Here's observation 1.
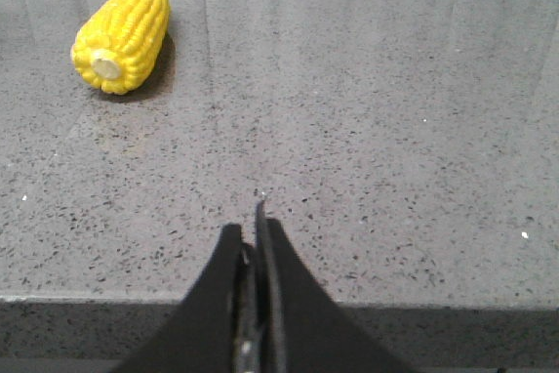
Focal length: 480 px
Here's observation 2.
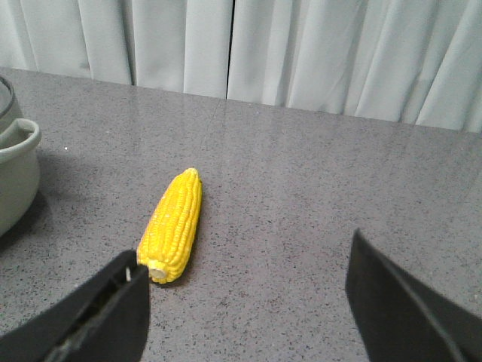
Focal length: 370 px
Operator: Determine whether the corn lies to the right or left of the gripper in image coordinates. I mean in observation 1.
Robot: left
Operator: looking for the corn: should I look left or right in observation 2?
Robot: left
